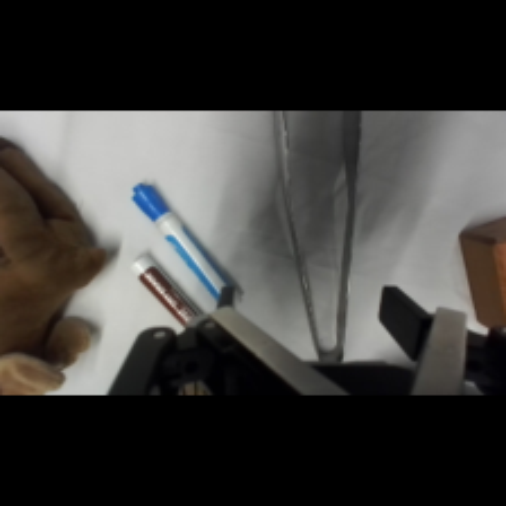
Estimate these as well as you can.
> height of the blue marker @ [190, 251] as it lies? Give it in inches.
Approximately 0.6 inches.
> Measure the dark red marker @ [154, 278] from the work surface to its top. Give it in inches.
Approximately 0.6 inches.
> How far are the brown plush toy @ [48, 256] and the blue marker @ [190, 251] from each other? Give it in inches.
Approximately 3.9 inches.
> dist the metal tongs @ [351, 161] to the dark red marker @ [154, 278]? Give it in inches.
Approximately 7.3 inches.
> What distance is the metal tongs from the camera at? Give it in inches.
Approximately 8.6 inches.
